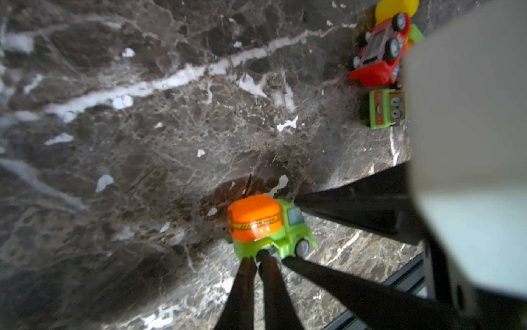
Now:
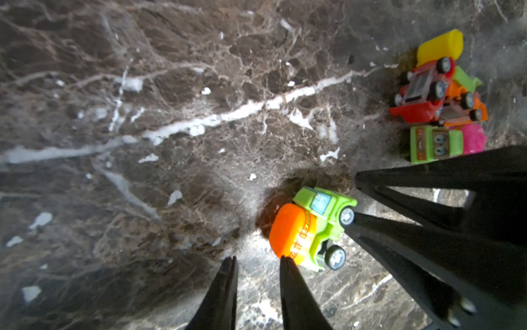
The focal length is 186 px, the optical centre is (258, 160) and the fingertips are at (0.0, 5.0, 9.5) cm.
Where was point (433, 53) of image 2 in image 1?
[390, 10]
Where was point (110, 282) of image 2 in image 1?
[31, 287]
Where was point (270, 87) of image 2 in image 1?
[211, 48]
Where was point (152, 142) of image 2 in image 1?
[61, 119]
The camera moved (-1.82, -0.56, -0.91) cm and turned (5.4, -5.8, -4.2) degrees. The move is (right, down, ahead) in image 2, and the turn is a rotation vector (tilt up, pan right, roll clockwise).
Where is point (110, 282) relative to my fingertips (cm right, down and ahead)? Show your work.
Match in image 1: (31, 287)
Lens distortion: small
Without the rotation = (31, 287) rotated by (-5.4, 5.8, 4.2) degrees = (53, 282)
Shift in x = 53 - 110 = -57 px
Pixels from centre = 53 - 258 = -205 px
Depth = (focal length * move right - pixels from centre * move ahead) / shift = (186 * (-1.82) - (-205) * (-0.91)) / (-57) = (-338.52 - 186.55) / (-57) = -525.07 / (-57) = 9.2 cm
Right of the camera ≈ -7.4 cm
Down from the camera ≈ 5.7 cm
From the fingertips = (right, down, depth) - fingertips = (-7.4, 5.7, 9.2) - (0.0, 5.0, 9.5) = (-7.4, 0.7, -0.3) cm
Would the fingertips close on that exact spot? no
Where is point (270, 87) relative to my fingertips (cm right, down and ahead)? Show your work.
Match in image 1: (211, 48)
Lens distortion: small
Without the rotation = (211, 48) rotated by (-5.4, 5.8, 4.2) degrees = (240, 70)
Shift in x = 240 - 270 = -30 px
Pixels from centre = 240 - 258 = -18 px
Depth = (focal length * move right - pixels from centre * move ahead) / shift = (186 * (-1.82) - (-18) * (-0.91)) / (-30) = (-338.52 - 16.38) / (-30) = -354.9 / (-30) = 11.8 cm
Right of the camera ≈ 0.7 cm
Down from the camera ≈ -4.4 cm
From the fingertips = (right, down, depth) - fingertips = (0.7, -4.4, 11.8) - (0.0, 5.0, 9.5) = (0.7, -9.4, 2.3) cm
Would the fingertips close on that exact spot? no
